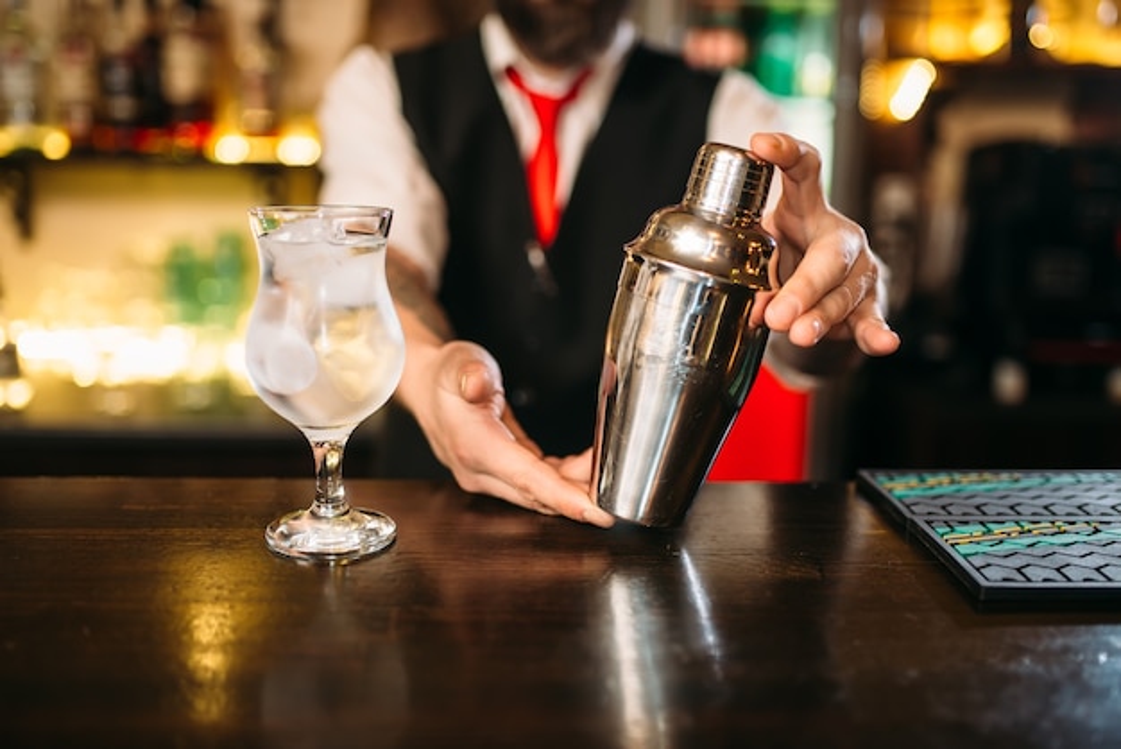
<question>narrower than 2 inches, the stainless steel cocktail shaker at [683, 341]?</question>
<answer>No.</answer>
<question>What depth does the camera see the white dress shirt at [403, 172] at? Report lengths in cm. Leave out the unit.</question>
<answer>161.3</answer>
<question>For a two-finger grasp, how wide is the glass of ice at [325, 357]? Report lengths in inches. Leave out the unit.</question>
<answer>3.5</answer>
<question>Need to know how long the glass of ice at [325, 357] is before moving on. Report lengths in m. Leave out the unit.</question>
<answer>0.198</answer>
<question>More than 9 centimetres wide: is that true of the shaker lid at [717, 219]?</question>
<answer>No.</answer>
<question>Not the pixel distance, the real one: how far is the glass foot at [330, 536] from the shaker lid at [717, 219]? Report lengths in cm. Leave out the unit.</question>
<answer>28.6</answer>
